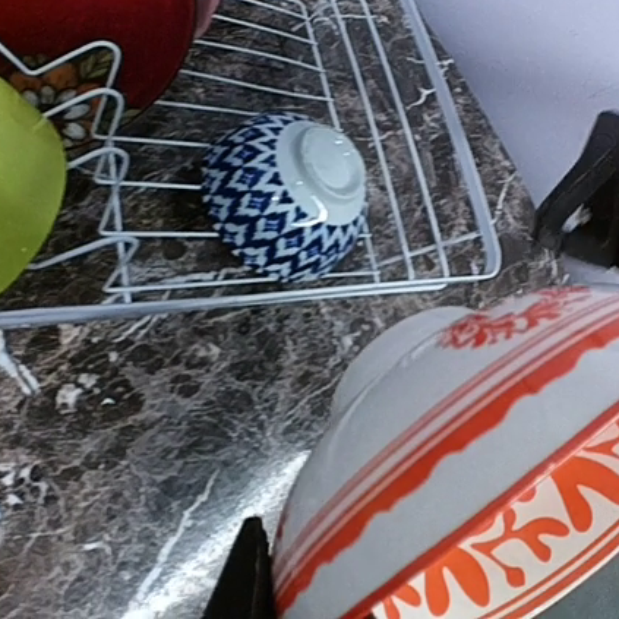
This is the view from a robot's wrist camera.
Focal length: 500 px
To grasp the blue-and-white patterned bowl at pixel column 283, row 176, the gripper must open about 9.8 cm.
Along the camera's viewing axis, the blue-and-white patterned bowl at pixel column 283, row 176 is 27.8 cm out.
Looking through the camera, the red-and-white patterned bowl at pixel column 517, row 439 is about 4.9 cm away.
